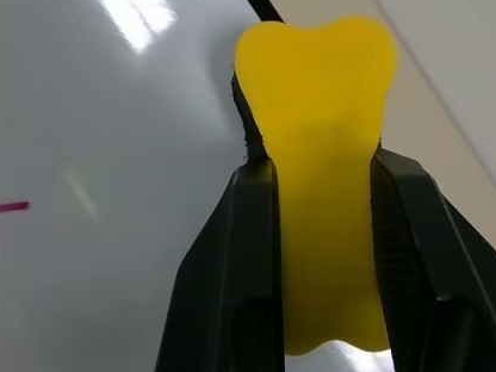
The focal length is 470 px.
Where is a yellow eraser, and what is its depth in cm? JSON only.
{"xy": [317, 186], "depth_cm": 9.1}
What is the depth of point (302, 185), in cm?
9.1
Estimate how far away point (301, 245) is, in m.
0.09
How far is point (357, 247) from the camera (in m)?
0.09
